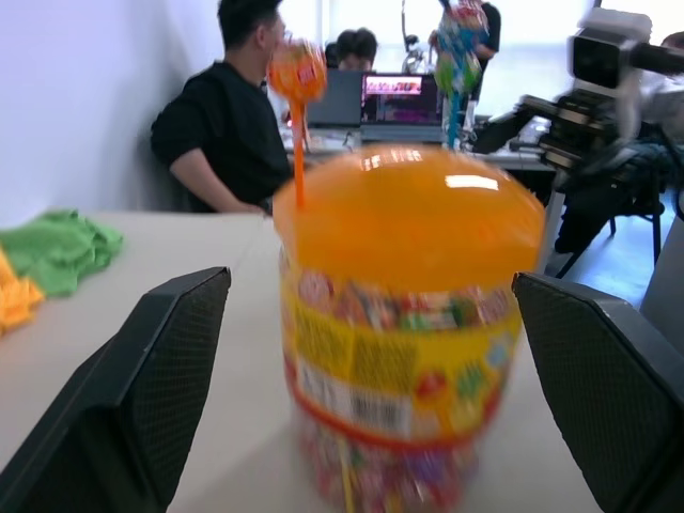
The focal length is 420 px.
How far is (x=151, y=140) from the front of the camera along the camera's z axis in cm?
93.7

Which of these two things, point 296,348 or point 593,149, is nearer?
point 296,348

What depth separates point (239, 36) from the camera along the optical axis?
3.522 feet

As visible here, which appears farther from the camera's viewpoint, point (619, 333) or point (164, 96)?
point (164, 96)

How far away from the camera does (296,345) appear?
0.218m

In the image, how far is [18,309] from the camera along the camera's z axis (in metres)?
0.412

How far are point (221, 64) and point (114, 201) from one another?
17.72 inches

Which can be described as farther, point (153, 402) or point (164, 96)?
point (164, 96)

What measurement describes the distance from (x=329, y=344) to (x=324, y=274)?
0.036 meters

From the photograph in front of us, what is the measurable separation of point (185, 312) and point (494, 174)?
0.147m

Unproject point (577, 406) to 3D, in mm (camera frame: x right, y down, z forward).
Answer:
(43, 27, 76)

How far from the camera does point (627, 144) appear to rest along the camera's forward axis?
0.328 m

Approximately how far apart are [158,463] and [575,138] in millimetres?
378

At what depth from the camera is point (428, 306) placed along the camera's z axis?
17.3 centimetres

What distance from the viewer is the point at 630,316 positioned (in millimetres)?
69

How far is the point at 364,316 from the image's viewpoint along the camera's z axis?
0.181 meters

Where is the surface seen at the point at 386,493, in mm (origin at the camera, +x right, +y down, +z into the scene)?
(25, 130, 231)

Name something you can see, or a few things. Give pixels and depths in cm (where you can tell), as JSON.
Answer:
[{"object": "jar", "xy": [406, 320], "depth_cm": 17.6}, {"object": "desk", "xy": [230, 241]}]
